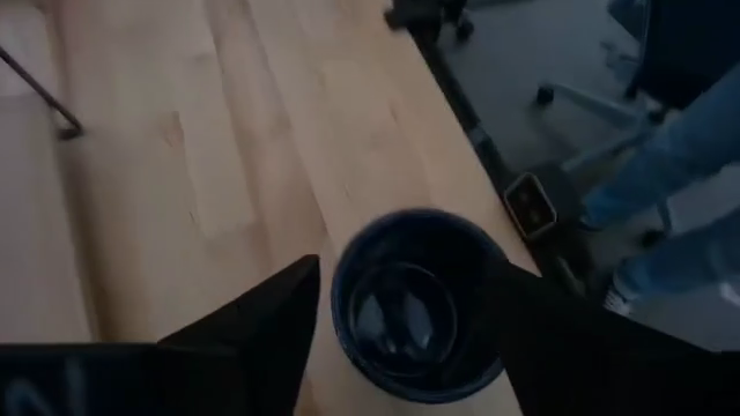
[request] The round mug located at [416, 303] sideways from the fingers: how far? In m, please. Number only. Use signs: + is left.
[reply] -0.023
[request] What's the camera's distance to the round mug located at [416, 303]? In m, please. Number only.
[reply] 0.285
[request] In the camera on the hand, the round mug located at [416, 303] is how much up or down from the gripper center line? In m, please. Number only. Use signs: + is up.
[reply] -0.107
